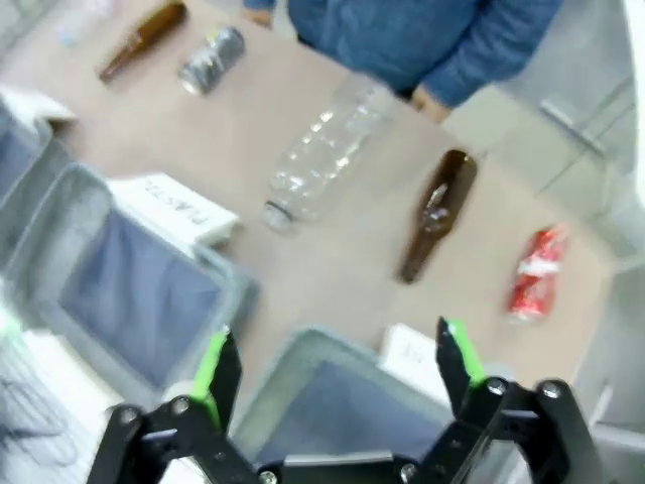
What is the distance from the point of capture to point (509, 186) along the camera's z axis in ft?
1.650

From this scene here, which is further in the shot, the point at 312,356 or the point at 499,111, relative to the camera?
the point at 499,111

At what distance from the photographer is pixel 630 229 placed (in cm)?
124.8

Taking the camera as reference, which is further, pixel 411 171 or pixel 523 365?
pixel 411 171

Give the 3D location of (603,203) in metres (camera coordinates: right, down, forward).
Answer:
(1.329, -0.222, 1.403)

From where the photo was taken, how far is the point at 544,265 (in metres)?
0.436

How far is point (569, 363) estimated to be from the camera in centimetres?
42.2

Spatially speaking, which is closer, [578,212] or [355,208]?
[355,208]

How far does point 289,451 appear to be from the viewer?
15.47 inches

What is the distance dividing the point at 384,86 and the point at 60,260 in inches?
21.82

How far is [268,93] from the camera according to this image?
1.759ft

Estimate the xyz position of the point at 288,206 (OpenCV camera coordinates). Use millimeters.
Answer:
(-51, -57, 483)

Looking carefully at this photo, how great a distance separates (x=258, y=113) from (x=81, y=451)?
0.574 m

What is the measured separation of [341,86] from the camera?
54.4 cm

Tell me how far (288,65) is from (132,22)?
1.258 ft

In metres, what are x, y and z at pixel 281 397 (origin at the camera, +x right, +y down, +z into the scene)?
(-0.054, 0.174, 0.404)

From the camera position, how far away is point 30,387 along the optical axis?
40.5cm

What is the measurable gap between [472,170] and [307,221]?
0.236 m

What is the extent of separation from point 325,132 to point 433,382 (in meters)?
0.370

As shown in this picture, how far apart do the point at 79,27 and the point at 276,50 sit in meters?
0.508

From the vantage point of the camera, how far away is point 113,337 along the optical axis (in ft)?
1.320
